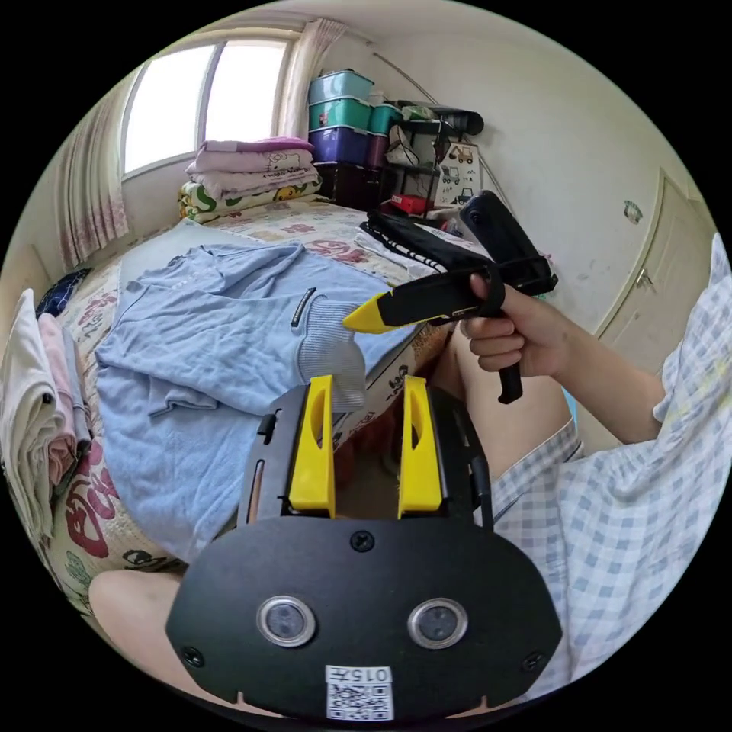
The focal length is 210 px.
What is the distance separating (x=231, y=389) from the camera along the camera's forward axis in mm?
231

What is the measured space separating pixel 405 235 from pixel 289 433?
2.296 feet

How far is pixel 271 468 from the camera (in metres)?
0.070

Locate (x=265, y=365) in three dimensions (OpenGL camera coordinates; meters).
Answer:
(-0.136, 0.010, -0.266)

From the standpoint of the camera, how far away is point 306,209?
1074 millimetres

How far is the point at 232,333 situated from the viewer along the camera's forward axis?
0.976 ft

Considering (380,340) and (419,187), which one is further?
(419,187)

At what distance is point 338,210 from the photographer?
111.7 centimetres

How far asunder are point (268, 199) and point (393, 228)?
3.618 feet

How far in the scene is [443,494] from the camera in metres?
0.062

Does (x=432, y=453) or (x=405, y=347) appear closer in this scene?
(x=432, y=453)

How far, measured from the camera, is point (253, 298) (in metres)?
0.362

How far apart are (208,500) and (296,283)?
41.1 centimetres

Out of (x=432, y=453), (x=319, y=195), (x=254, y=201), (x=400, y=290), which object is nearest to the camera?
(x=432, y=453)

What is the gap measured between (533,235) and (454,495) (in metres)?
2.302

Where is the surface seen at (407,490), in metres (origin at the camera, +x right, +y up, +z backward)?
(0.013, -0.039, -0.065)

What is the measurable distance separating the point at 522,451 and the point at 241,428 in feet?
1.207

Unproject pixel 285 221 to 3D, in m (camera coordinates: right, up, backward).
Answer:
(-0.397, 0.731, -0.836)

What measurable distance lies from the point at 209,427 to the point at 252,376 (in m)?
0.084

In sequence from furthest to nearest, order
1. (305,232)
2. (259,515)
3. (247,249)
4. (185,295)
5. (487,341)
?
(305,232), (247,249), (185,295), (487,341), (259,515)

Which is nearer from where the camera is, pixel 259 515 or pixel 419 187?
pixel 259 515

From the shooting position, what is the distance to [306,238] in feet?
2.219

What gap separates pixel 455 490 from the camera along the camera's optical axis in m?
0.063
